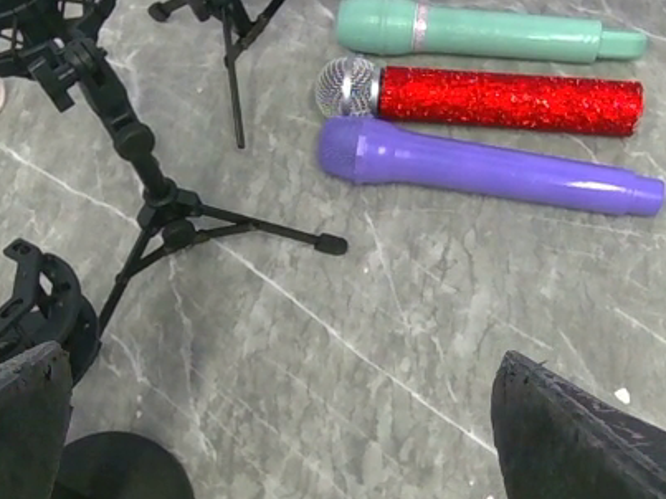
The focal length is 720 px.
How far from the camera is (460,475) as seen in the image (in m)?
0.42

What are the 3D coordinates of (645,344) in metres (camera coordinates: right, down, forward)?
(0.197, 0.060, 0.455)

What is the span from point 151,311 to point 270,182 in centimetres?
13.1

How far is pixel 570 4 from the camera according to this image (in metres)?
0.60

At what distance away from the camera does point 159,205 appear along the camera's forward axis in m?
0.45

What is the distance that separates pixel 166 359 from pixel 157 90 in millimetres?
242

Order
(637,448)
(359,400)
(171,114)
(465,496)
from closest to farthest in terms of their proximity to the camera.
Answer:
(637,448)
(465,496)
(359,400)
(171,114)

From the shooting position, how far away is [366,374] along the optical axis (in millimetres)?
460

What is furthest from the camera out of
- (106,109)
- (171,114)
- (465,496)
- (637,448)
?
(171,114)

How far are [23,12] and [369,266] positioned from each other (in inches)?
10.40

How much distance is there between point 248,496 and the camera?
0.43 metres

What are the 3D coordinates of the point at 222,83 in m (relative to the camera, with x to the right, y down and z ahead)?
(-0.092, -0.137, 0.595)

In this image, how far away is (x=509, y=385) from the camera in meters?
0.14

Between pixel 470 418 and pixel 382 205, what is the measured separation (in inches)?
6.55

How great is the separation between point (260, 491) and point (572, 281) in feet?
0.81

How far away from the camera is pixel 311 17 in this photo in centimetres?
62.3

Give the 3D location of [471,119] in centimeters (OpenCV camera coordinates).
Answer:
(10.1, -9.5, 53.2)

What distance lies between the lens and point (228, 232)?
49.0cm

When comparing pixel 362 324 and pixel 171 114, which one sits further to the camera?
pixel 171 114

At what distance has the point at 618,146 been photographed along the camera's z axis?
1.741ft

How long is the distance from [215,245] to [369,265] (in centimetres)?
11.3

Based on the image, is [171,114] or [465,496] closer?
[465,496]

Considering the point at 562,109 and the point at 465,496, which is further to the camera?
the point at 562,109
